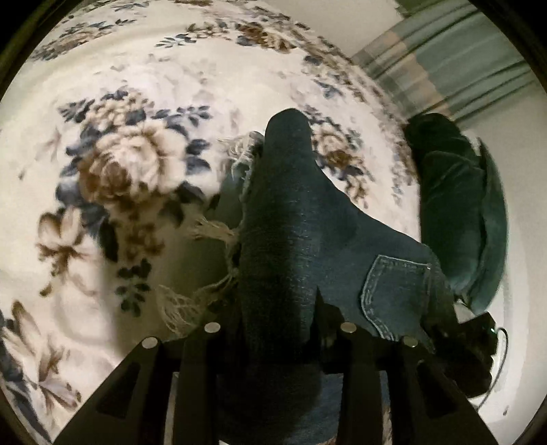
Prompt: At which pixel can you see the floral bedspread, and how far away, in mm?
Response: (130, 164), 157 millimetres

Prompt: Work out how far the surface at (159, 123) is from the camera's viewpoint. Use mm.
Response: About 185 millimetres

Prompt: How much distance lies between the surface at (366, 142) and the surface at (305, 67), point to point? Use mm.
Response: About 254 millimetres

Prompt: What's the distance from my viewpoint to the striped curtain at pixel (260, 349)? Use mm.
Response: Not in frame

Prompt: Find a back pocket and give the pixel.
Response: (393, 291)

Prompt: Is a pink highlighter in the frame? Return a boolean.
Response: False

